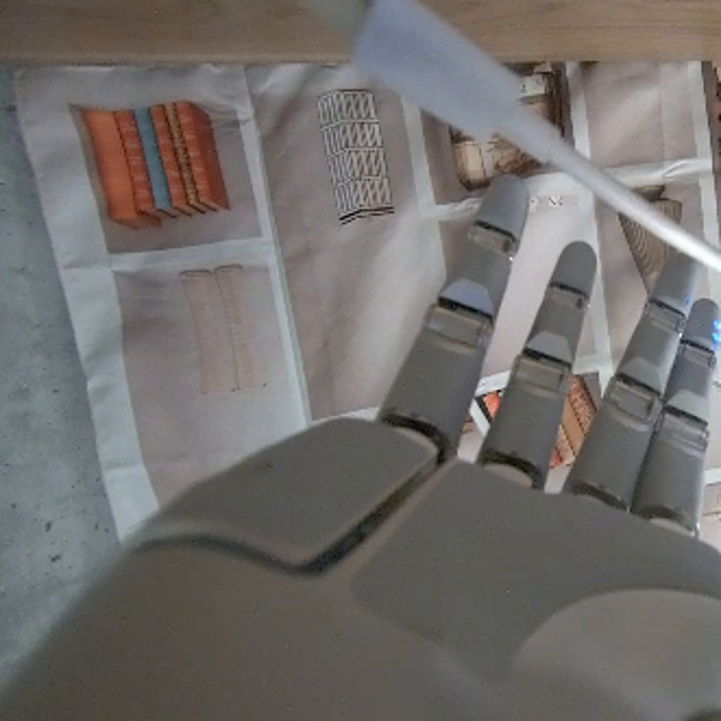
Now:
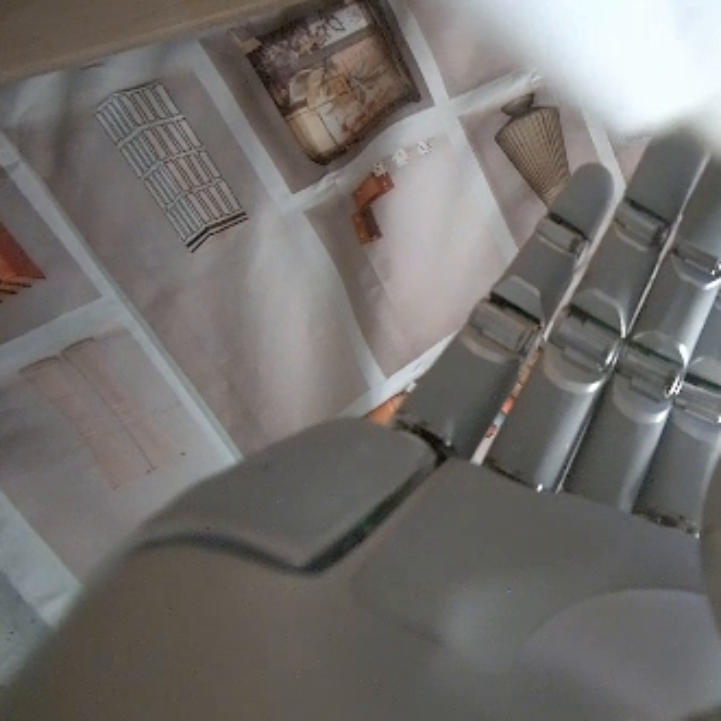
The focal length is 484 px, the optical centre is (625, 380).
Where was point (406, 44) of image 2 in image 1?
[570, 116]
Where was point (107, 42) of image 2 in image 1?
[346, 53]
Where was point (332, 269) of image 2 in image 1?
[442, 275]
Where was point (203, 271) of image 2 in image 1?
[343, 242]
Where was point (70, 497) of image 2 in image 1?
[168, 387]
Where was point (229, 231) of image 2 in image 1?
[375, 218]
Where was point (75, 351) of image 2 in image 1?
[224, 272]
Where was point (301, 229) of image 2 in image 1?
[431, 236]
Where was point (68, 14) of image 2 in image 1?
[327, 26]
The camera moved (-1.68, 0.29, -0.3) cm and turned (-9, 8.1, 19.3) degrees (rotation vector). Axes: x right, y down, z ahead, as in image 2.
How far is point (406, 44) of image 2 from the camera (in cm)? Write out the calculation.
In image 1: (570, 116)
Lens distortion: small, but non-square pixels can throw off triangulation
Depth by eye ~ 49.4 cm
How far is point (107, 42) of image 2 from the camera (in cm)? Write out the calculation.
In image 1: (346, 53)
Lens distortion: small, but non-square pixels can throw off triangulation
Depth by eye ~ 41.4 cm
